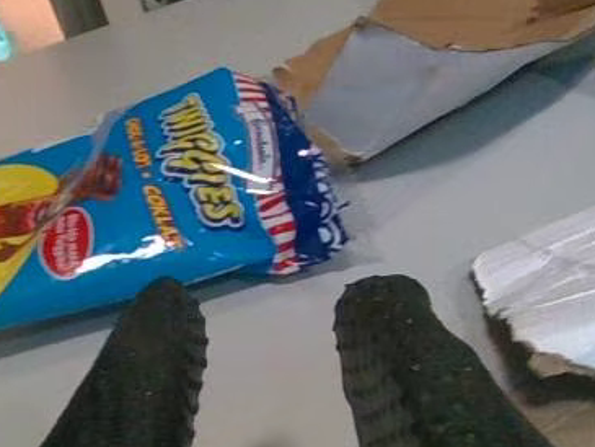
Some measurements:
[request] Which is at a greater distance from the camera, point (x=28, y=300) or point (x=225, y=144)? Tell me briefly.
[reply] Point (x=225, y=144), I'd say.
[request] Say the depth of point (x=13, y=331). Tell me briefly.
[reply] Estimated at 22.2 cm.
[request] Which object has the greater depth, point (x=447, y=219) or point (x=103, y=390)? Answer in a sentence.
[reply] The more distant is point (x=447, y=219).
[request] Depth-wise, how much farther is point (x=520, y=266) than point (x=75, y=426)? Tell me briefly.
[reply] Around 12.5 cm, I think.
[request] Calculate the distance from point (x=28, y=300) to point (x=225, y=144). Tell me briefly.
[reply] 8.3 cm
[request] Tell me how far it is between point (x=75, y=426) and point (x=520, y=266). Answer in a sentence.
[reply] That's roughly 15.0 cm.
